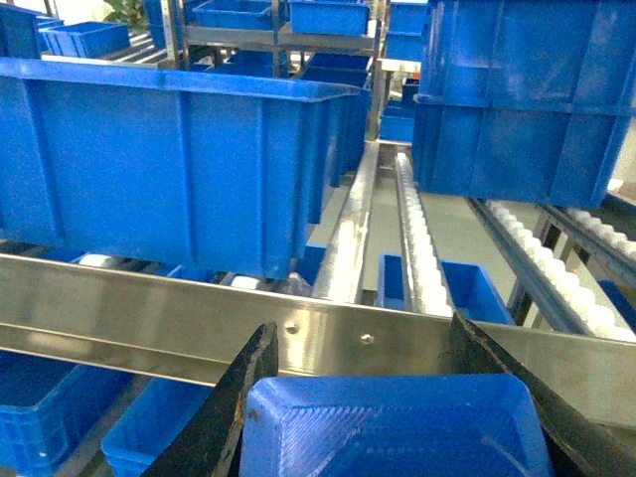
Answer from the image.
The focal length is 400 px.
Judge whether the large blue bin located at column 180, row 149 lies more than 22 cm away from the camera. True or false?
True
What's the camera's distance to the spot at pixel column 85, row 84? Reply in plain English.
Maybe 31.1 cm.
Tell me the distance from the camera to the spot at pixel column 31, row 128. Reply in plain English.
Around 33.2 cm.
